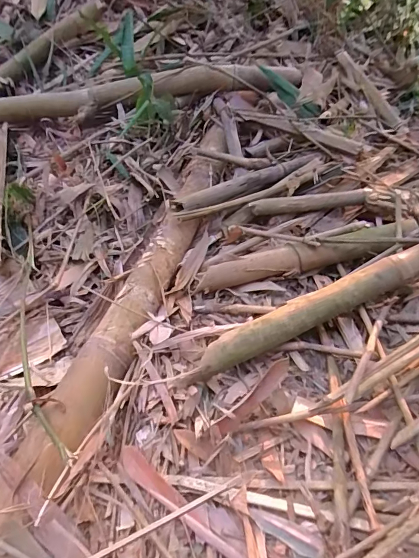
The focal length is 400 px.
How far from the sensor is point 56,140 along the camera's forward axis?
103.6cm

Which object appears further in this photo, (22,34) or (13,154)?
(22,34)

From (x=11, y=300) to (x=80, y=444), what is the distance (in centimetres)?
33.5

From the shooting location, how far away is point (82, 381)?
1.715 feet

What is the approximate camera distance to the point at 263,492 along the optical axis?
0.451m

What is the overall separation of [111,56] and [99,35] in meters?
0.207

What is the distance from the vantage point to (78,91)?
102.3 centimetres

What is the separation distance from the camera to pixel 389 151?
1.016 metres

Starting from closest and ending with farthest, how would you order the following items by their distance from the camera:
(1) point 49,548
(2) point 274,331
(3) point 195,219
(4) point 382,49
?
(1) point 49,548
(2) point 274,331
(3) point 195,219
(4) point 382,49

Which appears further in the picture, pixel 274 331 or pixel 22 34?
pixel 22 34

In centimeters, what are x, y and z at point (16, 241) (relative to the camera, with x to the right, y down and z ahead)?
(-37.6, -7.4, 78.2)

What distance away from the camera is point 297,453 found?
495mm

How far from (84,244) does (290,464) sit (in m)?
0.543

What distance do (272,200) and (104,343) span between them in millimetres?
429

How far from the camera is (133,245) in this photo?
2.548ft

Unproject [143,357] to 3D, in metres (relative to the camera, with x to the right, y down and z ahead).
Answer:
(-0.089, 0.106, 0.542)

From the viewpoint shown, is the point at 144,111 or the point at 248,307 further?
the point at 144,111

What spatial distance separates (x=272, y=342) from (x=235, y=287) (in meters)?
0.154

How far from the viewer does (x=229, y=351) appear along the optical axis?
1.763 feet

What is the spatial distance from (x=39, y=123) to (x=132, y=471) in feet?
3.030

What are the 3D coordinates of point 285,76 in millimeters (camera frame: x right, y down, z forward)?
(209, -558, 1106)

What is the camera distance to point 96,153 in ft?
2.958

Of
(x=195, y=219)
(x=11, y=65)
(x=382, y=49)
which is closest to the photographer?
(x=195, y=219)
